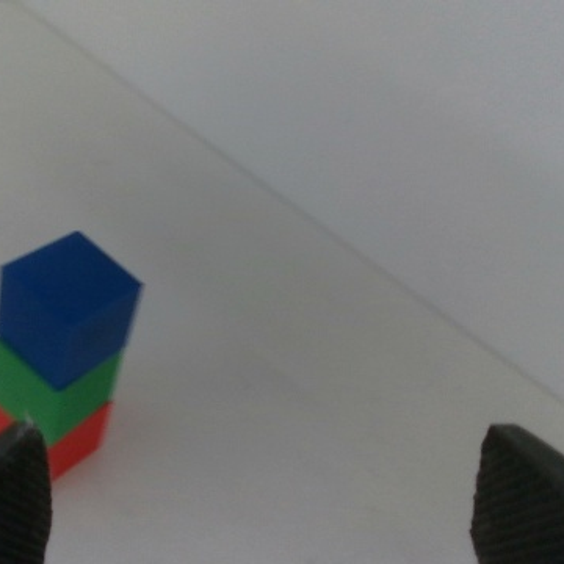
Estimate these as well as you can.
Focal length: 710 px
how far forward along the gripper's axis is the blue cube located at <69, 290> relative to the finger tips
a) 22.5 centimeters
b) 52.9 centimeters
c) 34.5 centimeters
a)
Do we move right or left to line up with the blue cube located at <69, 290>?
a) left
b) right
a)
